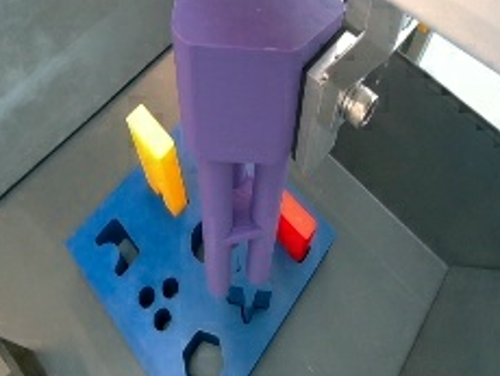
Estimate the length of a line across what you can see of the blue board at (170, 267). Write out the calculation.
Physical span ~ 23.5 cm
Edges: (92, 217), (272, 334)
Span in the image = sqrt((272 - 92)**2 + (334 - 217)**2) = 215 px
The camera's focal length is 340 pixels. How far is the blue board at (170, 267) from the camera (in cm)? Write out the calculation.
Depth = focal length * physical span / span in the image = 340 * 23.5 / 215 = 37.2 cm
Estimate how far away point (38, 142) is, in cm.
48.4
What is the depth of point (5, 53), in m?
0.461
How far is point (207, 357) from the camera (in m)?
0.391
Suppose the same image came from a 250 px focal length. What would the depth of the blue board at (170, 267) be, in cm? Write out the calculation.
Depth = focal length * physical span / span in the image = 250 * 23.5 / 215 = 27.3 cm
